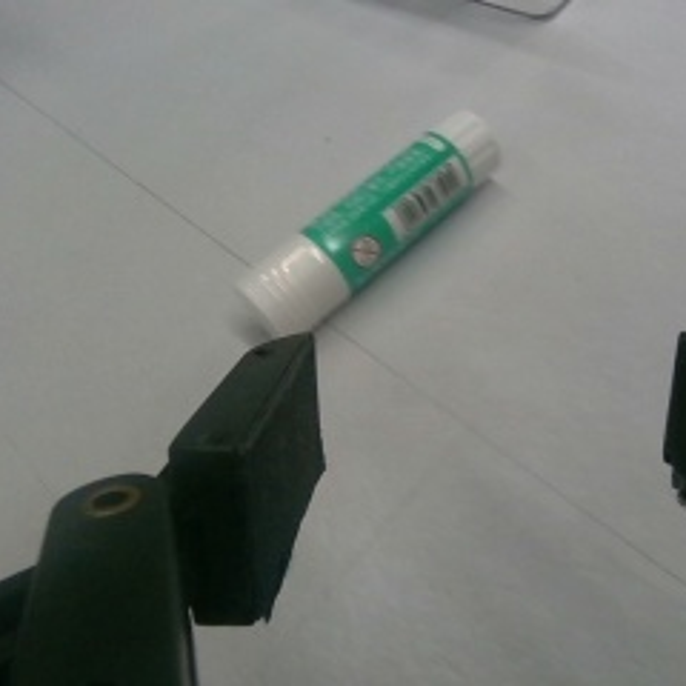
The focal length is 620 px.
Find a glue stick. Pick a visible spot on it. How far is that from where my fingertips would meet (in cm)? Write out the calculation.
Where the fingertips would meet: pixel (487, 389), depth ≈ 11.2 cm
Glue stick: pixel (327, 264), depth ≈ 18.3 cm
Ahead = object depth - fingertip depth = 18.3 - 11.2 = 7.1 cm
Right of the fingertips ≈ -4.1 cm
Down from the fingertips ≈ -3.2 cm
Distance = √(ahead² + right² + down²) = √(7.1² + (-4.1)² + (-3.2)²) = 8.8 cm
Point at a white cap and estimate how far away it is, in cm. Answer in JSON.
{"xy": [464, 130], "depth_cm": 20.2}
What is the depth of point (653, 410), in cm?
16.9
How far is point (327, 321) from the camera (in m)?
0.199
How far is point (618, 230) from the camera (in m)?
0.202
